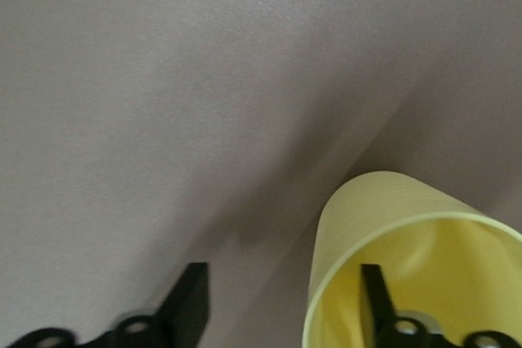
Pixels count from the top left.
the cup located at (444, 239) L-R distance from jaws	right: 7.1 cm
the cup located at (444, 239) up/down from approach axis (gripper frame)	up: 0.3 cm
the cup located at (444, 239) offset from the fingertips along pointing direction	3.8 cm
